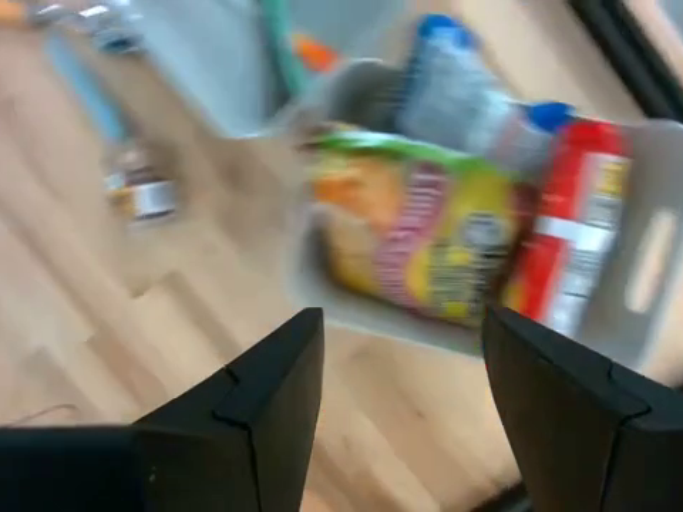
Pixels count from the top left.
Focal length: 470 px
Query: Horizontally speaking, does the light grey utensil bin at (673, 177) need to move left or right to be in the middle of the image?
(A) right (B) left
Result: (B) left
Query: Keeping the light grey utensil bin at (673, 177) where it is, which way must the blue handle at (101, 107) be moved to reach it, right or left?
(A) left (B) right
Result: (B) right
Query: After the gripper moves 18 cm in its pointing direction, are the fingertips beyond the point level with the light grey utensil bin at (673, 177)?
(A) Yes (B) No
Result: (A) Yes
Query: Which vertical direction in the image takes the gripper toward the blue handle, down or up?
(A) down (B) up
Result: (B) up
